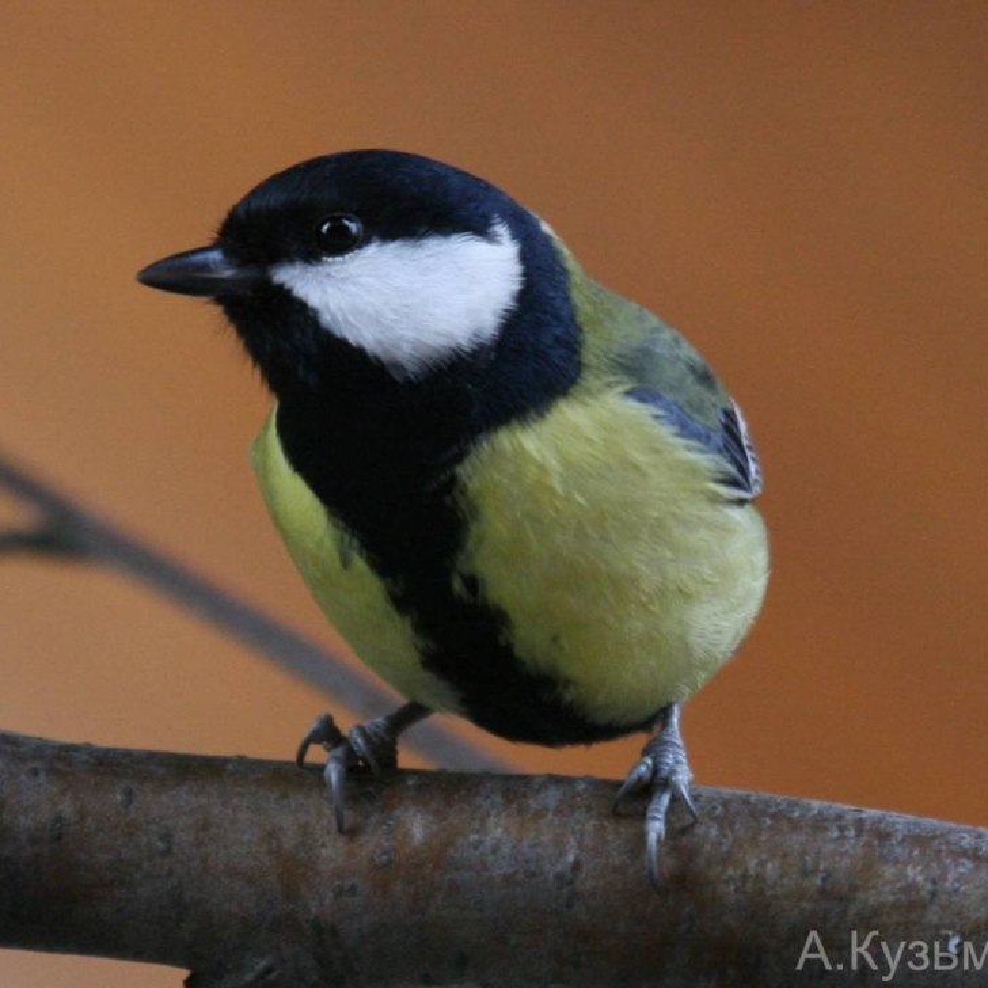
estimated depth of the bird (millimeters): 254
the bird - width (millimeters): 44
